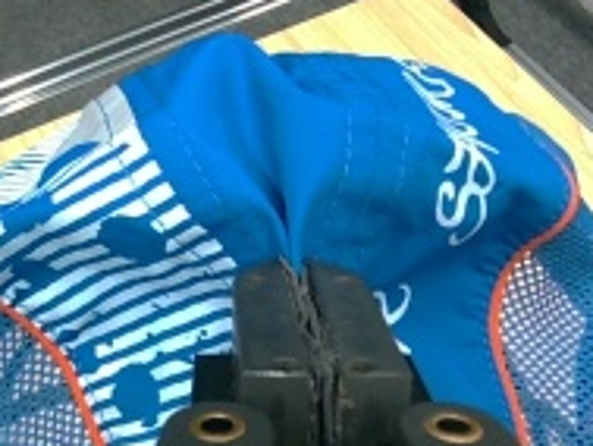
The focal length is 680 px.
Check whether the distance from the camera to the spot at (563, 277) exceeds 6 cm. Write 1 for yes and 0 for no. 1
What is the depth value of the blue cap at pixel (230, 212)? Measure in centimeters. ~12.0 cm.
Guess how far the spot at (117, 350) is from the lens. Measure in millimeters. ~133 mm.
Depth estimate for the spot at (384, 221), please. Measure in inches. ~5.2 in.
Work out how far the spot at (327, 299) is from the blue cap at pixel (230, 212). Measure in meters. ~0.032 m.
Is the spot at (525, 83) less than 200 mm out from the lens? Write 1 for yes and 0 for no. 0
